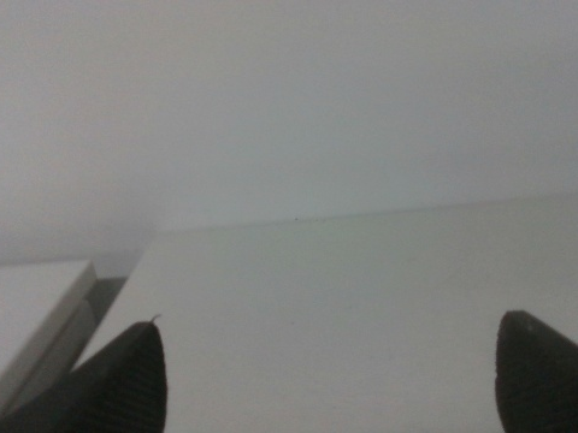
Point (x=422, y=314) and point (x=535, y=40): which of them is farther from the lens?
=> point (x=535, y=40)
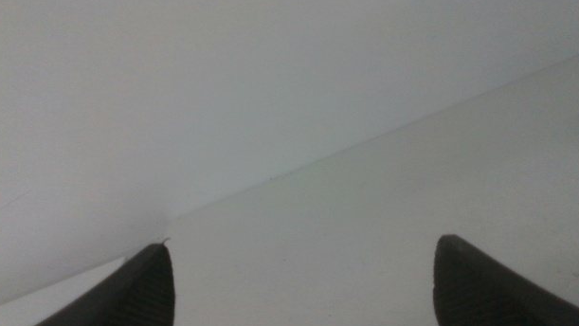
Point (x=20, y=35) and point (x=293, y=169): which of them is farther from the lens?
=> point (x=293, y=169)
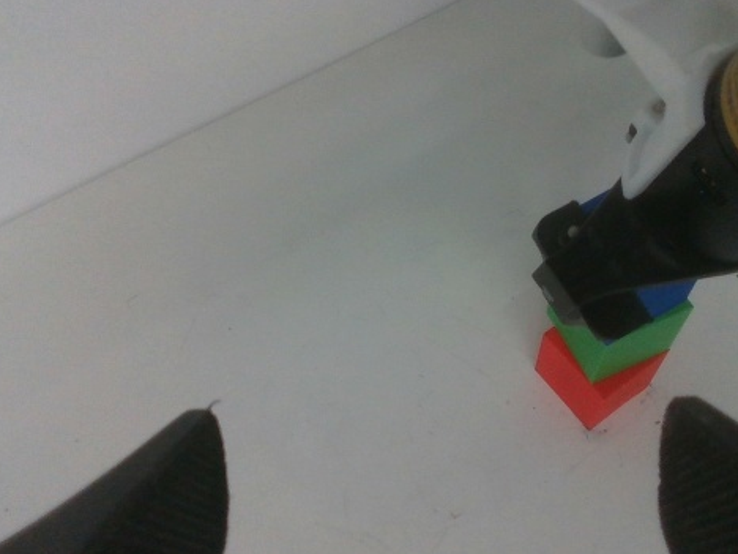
Point (x=232, y=441) and point (x=582, y=90): which of them is farther from the lens?
=> point (x=582, y=90)
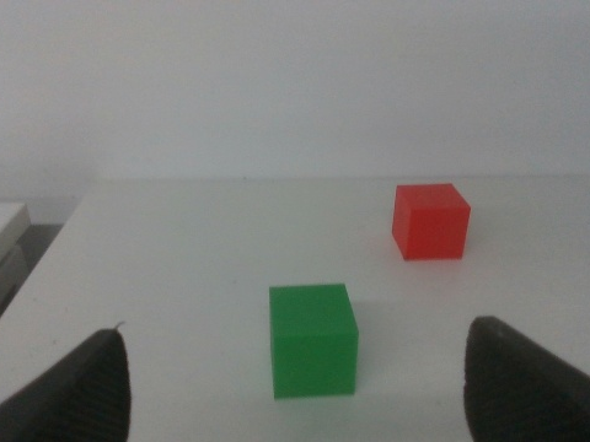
Point (x=39, y=359) and point (x=47, y=384): which of them is farther from the lens?
=> point (x=39, y=359)
